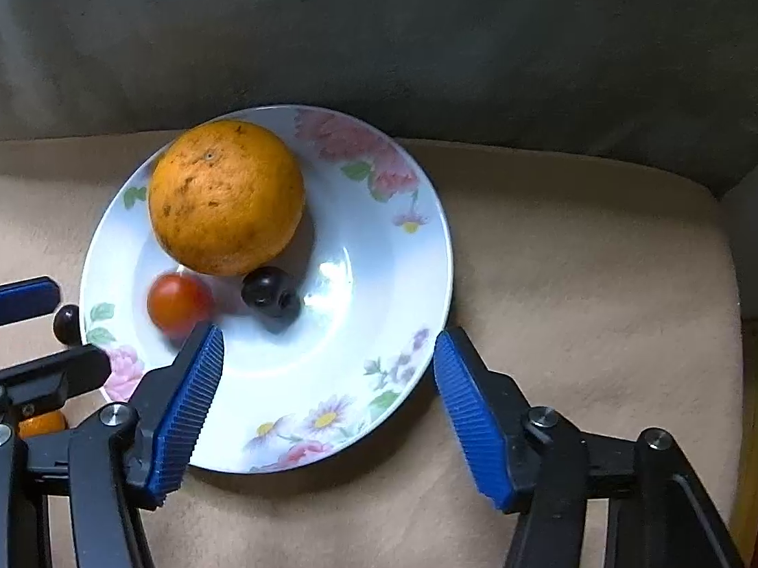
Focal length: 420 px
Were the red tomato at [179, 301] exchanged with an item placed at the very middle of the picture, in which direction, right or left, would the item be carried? left
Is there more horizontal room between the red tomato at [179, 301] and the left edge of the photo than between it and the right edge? no
